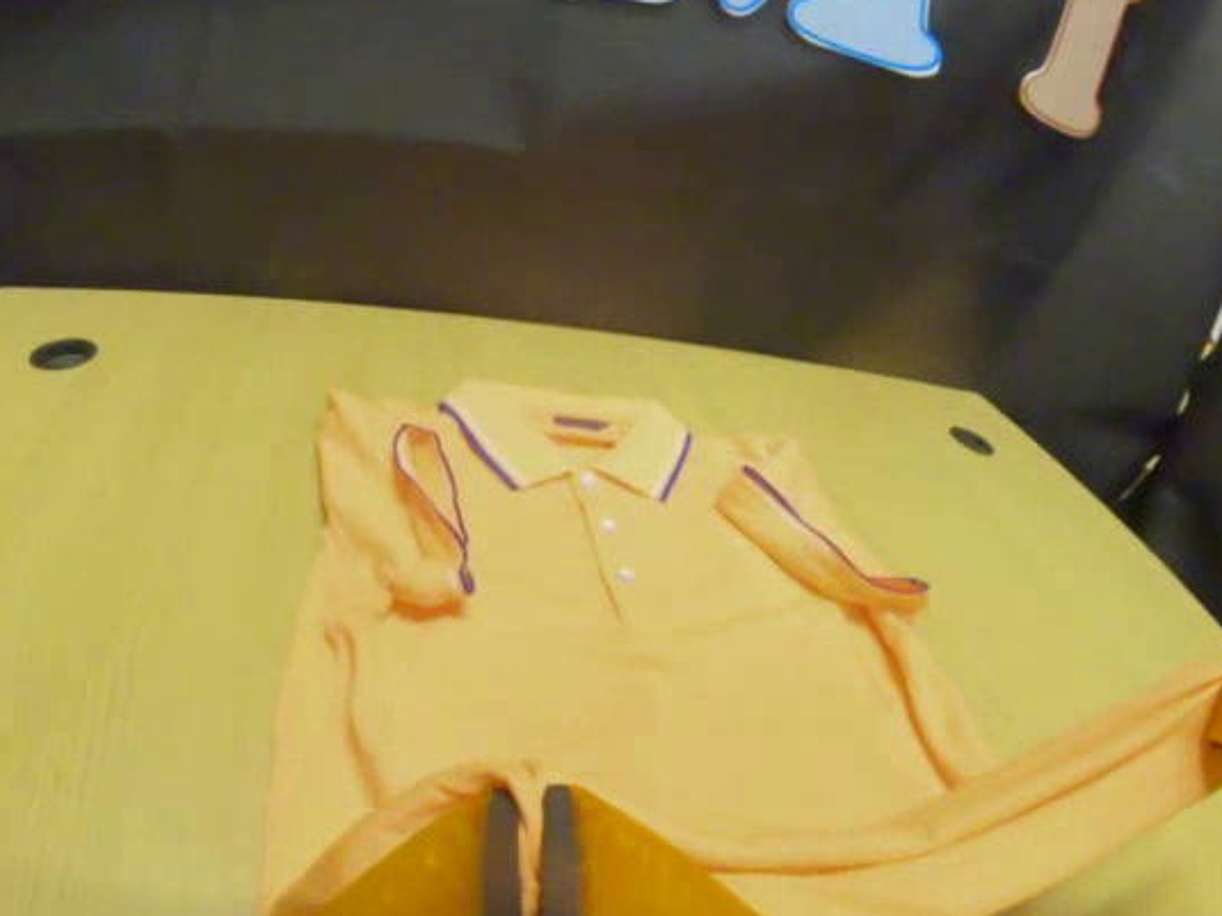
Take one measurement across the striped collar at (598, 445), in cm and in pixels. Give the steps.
True span ≈ 16.4 cm
Edge pixels: (461, 430), (686, 455)
Span in pixels = √((686 - 461)² + (455 - 430)²) = 226 px
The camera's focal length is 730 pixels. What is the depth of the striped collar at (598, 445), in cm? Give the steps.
Depth = focal length × true span / span in pixels = 730 × 16.4 / 226 = 53.0 cm
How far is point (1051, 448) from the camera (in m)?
0.84
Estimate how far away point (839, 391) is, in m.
0.70
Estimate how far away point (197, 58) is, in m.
0.50
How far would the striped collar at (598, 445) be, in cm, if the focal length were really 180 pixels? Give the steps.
Depth = focal length × true span / span in pixels = 180 × 16.4 / 226 = 13.1 cm
